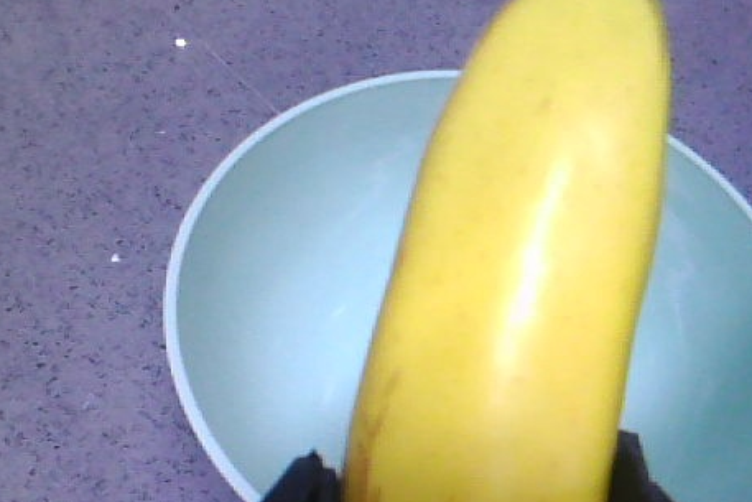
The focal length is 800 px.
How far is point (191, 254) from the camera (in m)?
0.24
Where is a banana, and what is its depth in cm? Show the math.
Location: (501, 397)
Edges: (368, 362), (622, 400)
Apparent size = sqrt((622 - 368)^2 + (400 - 362)^2) = 257 px
True size ≈ 3.5 cm
Depth = focal length * true size / apparent size = 800 * 3.5 / 257 = 10.9 cm
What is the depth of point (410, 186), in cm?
32.0
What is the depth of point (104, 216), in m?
0.36
